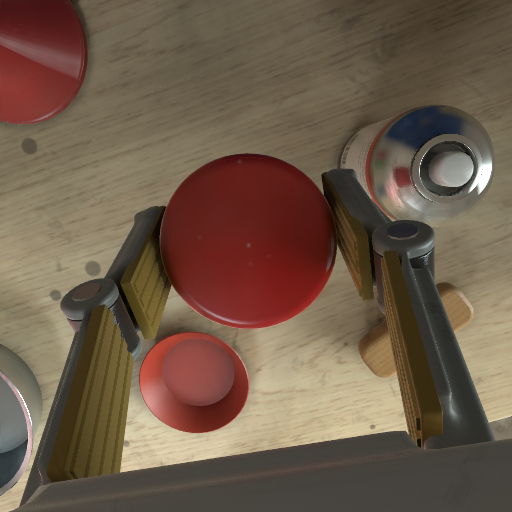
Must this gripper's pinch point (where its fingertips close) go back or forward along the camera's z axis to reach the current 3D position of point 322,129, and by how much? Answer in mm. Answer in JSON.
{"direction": "forward", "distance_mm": 179}

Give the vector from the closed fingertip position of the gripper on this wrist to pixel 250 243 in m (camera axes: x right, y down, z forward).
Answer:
(0.001, 0.004, -0.018)

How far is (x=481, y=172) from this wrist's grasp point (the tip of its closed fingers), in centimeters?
12.0

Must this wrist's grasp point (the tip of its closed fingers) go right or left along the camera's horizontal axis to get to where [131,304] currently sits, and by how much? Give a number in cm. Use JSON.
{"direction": "left", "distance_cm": 3.7}

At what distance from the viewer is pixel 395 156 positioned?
216mm

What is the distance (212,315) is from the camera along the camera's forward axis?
16.0cm

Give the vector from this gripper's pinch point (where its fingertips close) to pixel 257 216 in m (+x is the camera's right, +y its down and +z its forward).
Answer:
(0.003, -0.005, -0.020)

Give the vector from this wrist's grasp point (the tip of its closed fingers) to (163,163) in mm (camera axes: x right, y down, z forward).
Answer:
(-74, -68, 191)

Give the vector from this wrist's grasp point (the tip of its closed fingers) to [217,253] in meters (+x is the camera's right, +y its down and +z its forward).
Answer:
(-0.011, 0.008, -0.017)

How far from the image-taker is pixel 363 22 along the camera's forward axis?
333 mm

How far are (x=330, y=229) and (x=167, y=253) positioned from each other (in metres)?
0.058

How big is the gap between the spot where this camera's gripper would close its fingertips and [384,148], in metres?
0.096

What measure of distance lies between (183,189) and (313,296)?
0.195ft

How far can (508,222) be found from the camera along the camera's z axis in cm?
36.0

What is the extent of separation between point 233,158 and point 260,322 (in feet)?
0.193

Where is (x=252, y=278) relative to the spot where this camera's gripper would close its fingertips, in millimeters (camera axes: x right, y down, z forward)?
(2, 17, -16)

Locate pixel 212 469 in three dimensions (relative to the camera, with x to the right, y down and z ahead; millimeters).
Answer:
(-6, 29, 59)

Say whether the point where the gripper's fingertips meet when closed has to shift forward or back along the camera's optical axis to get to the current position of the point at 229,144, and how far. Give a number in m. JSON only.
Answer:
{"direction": "forward", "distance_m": 0.185}

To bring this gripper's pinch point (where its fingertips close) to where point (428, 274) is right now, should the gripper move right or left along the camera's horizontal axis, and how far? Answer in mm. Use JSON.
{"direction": "right", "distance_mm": 49}

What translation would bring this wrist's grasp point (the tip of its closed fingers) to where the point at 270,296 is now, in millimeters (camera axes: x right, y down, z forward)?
(8, 23, -15)
